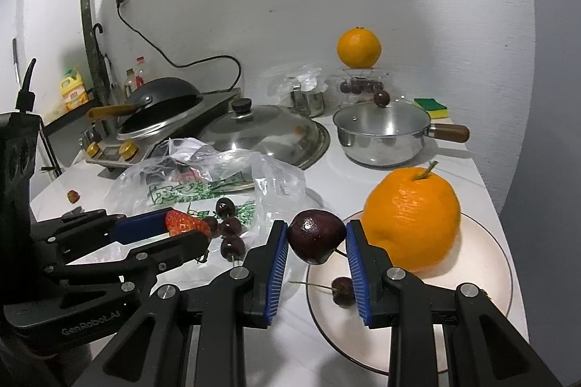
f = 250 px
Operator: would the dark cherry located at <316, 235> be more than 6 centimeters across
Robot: no
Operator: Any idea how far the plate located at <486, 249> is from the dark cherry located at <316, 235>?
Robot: ~19.1 centimeters
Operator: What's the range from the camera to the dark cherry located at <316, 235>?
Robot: ~11.2 centimeters
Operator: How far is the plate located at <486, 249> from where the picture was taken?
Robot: ~19.0 centimeters
